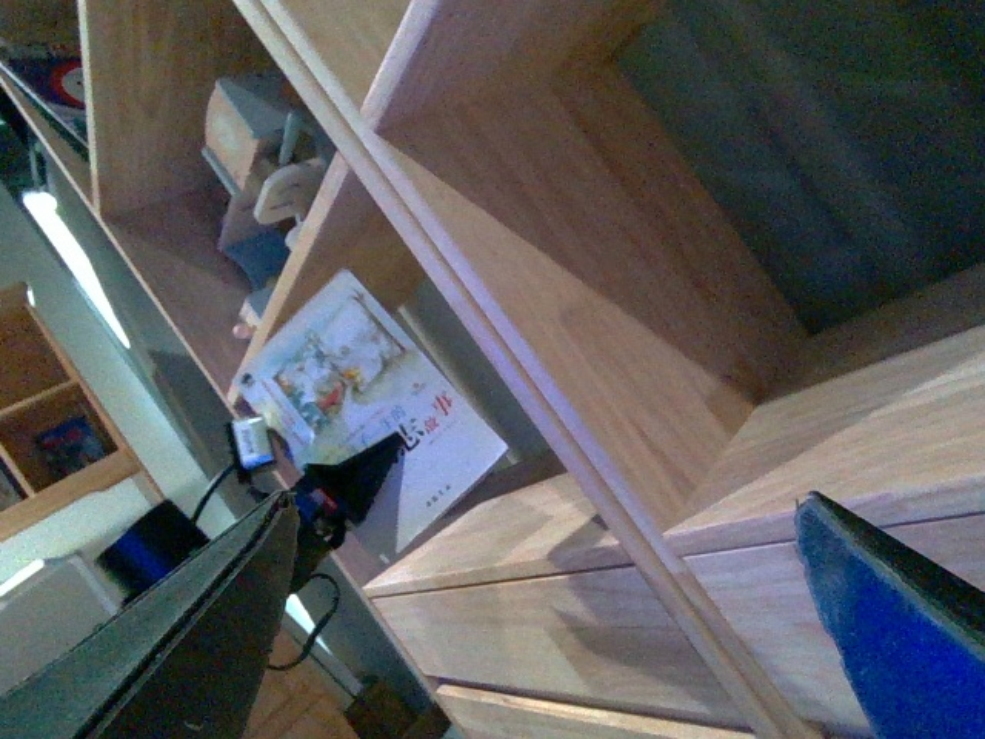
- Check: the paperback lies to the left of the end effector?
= Yes
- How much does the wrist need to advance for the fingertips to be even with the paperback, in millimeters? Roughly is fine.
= 341
